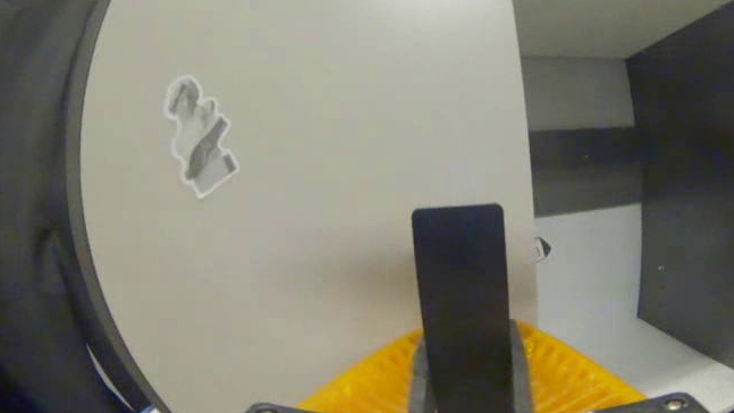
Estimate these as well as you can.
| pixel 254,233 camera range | 154 mm |
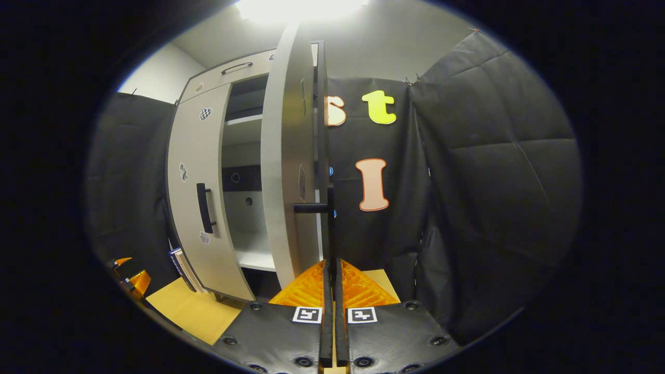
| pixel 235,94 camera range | 417 mm |
